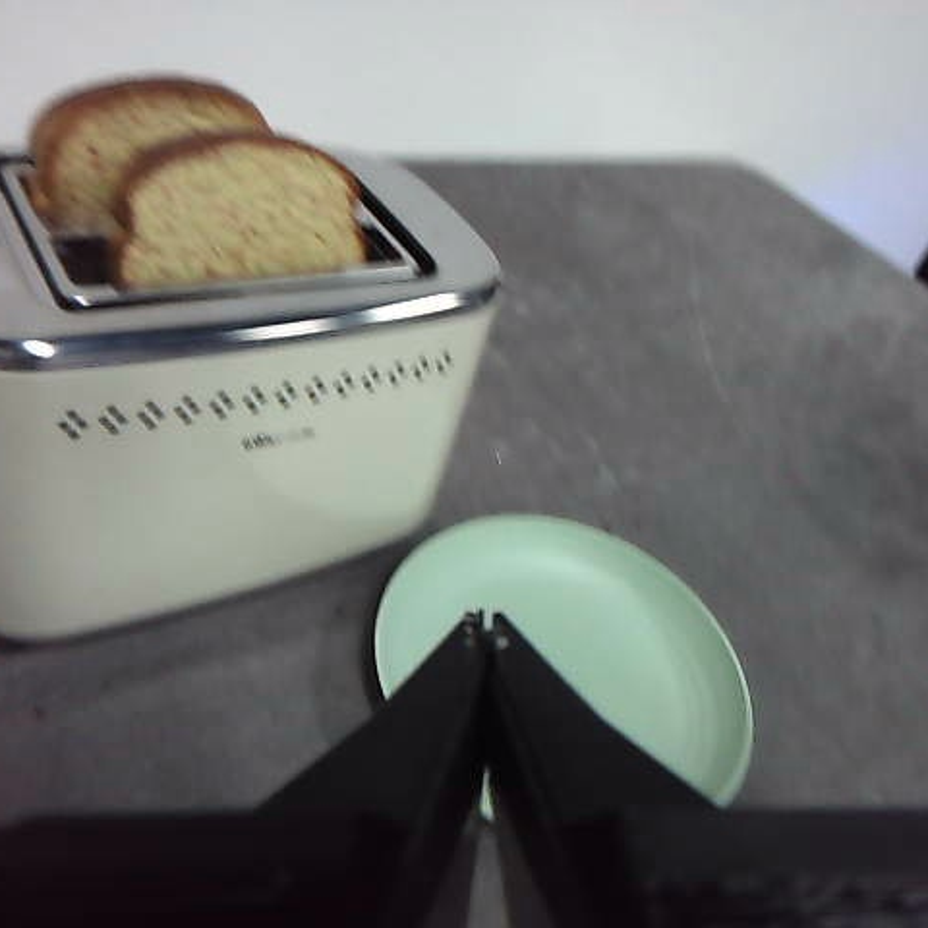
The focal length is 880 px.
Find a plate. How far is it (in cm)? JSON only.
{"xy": [613, 619], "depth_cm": 50.6}
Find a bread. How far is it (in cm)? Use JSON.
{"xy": [89, 134], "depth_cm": 35.4}
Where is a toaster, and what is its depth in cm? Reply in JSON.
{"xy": [132, 455], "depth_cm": 34.1}
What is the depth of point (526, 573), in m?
0.514
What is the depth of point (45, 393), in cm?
30.3
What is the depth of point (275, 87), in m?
0.810
